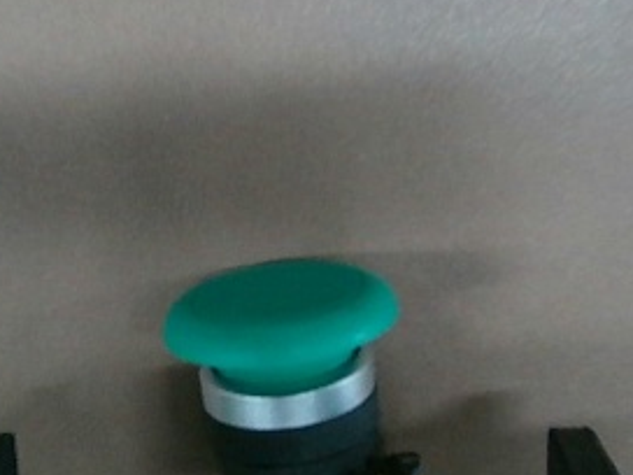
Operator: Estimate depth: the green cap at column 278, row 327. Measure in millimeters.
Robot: about 145 mm
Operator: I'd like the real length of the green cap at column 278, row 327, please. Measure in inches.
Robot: about 1.5 in
